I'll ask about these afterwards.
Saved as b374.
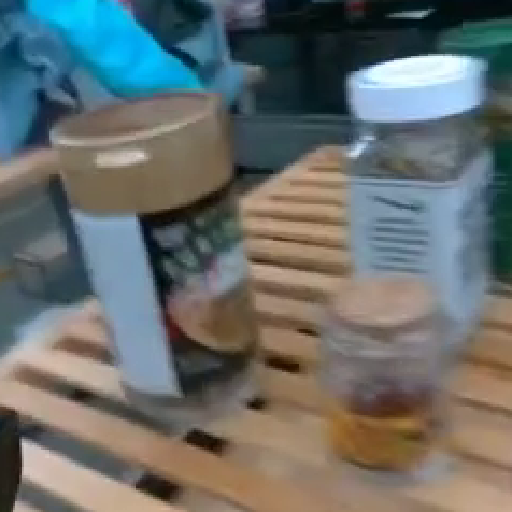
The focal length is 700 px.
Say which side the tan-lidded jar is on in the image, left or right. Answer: left
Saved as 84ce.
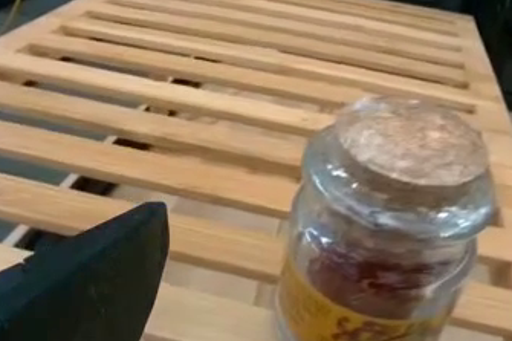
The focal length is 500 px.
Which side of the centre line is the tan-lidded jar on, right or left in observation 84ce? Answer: right
